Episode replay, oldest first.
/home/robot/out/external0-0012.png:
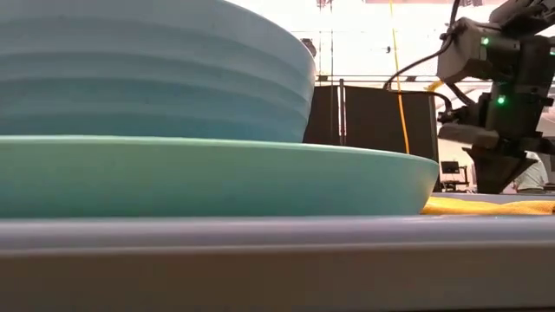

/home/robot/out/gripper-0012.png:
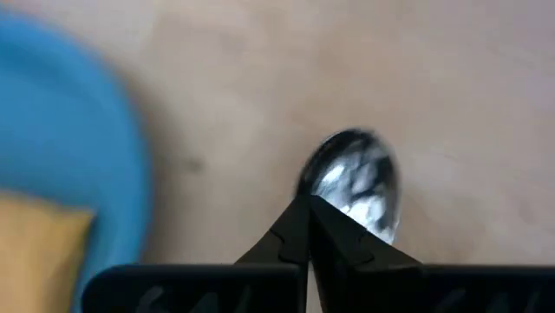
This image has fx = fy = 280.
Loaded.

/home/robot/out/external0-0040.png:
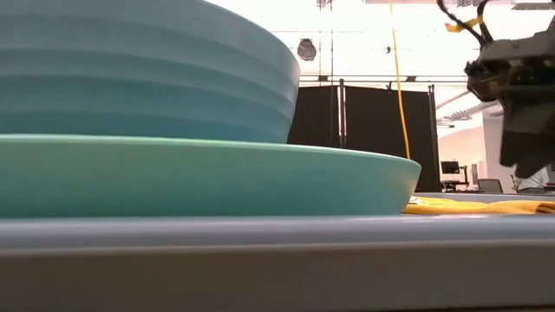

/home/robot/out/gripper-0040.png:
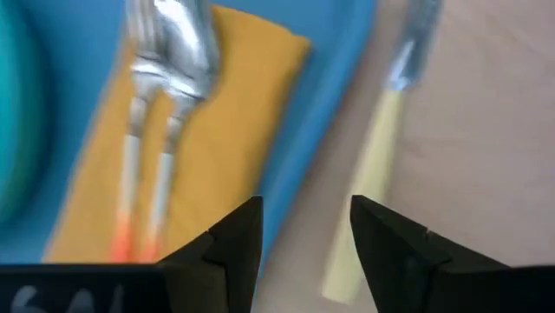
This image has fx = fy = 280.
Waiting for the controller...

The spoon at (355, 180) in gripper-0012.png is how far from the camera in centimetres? 10.8 centimeters.
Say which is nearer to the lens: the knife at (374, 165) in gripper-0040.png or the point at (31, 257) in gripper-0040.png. The knife at (374, 165) in gripper-0040.png.
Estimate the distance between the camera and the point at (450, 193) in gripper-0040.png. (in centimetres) 13.7 centimeters.
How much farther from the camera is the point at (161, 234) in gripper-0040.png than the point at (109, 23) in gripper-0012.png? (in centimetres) 5.1 centimeters.
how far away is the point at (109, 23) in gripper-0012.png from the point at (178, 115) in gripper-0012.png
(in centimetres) 5.2 centimeters.
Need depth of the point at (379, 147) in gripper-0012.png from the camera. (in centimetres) 11.1 centimeters.
